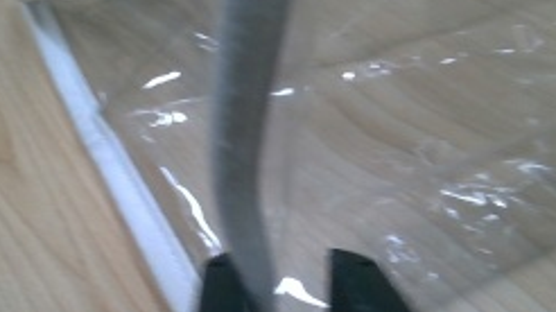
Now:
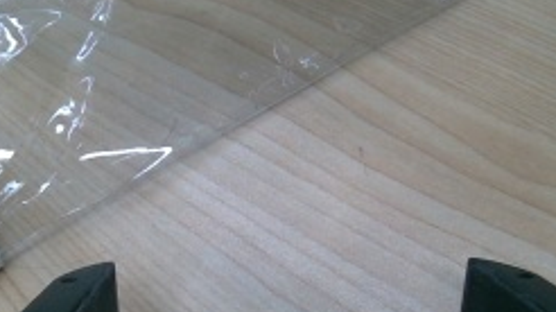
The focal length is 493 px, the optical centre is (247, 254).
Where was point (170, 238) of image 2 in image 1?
out of view
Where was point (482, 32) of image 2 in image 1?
out of view
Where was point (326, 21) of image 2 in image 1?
[553, 183]
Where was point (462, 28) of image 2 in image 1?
out of view
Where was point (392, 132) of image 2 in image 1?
out of view
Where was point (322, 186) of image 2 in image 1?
out of view
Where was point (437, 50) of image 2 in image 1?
out of view
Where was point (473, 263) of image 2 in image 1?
on the gripper
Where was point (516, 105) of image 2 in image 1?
out of view
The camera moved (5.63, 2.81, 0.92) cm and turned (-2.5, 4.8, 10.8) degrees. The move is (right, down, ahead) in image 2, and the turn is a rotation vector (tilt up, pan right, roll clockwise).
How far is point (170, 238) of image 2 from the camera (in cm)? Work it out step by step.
Same point in image 1: out of view, so can't triangulate
Depth by eye ≈ 12.0 cm
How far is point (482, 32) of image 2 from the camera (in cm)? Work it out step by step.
Same point in image 1: out of view, so can't triangulate
Depth by eye ≈ 16.0 cm
